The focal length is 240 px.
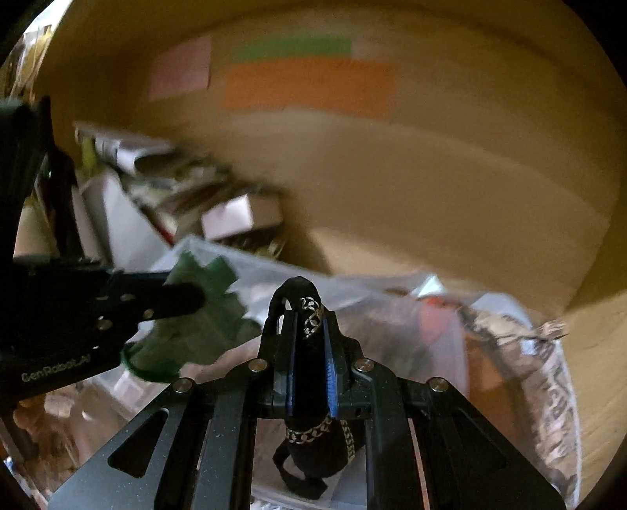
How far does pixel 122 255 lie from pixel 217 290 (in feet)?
0.616

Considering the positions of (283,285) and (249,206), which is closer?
(283,285)

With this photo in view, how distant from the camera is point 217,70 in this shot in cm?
23.0

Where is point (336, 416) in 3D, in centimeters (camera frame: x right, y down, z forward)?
(0.9, 5.0, 6.5)

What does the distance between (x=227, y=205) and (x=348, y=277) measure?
0.594 feet

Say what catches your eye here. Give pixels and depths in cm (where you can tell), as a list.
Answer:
- white patterned band (310, 439)
- green glove (196, 326): 13.6 cm

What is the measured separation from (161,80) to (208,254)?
0.329 metres

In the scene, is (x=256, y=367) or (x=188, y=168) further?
(x=188, y=168)

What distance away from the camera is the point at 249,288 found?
0.253 m

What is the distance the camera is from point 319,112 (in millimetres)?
224

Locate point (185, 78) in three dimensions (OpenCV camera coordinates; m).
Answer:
(-0.181, -0.269, 0.249)

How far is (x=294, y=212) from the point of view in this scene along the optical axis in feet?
1.002

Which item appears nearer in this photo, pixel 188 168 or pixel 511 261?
pixel 511 261

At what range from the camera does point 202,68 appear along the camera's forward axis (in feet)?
0.765

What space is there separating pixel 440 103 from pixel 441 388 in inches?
9.14

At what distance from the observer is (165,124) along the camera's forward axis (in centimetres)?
30.7

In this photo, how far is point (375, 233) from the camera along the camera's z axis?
10.76 inches

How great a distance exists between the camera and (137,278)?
11.2cm
